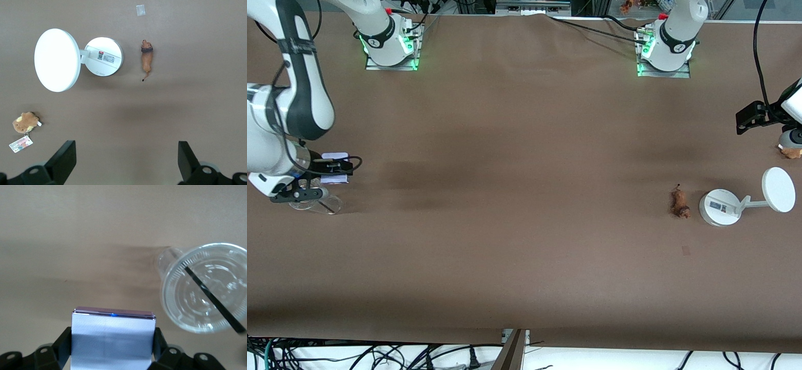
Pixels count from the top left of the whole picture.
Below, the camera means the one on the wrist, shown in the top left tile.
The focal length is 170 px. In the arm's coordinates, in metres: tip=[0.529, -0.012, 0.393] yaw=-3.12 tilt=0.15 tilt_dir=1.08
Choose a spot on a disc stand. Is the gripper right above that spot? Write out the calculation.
Disc stand: at (104, 56)
Spot straight below the gripper: (144, 72)
Offset right in the picture ≈ -0.120 m
Offset up in the picture ≈ 0.055 m
Picture right, in the arm's axes = (cos(yaw), sin(yaw)) = (cos(-3.12), sin(-3.12)) = (-1.000, -0.022)
Picture up, in the arm's axes = (-sin(yaw), cos(yaw)) = (0.022, -1.000)
Move = offset right · picture right + offset up · picture up = -0.120 · (-1.000, -0.022) + 0.055 · (0.022, -1.000) = (0.121, -0.052) m
Target = tip + move = (0.529, -0.012) + (0.121, -0.052) = (0.650, -0.064) m
Distance to move = √(0.121² + (-0.052)²) = 0.132 m
Lined up (within 0.02 m)? 0.132 ≥ 0.02, so no
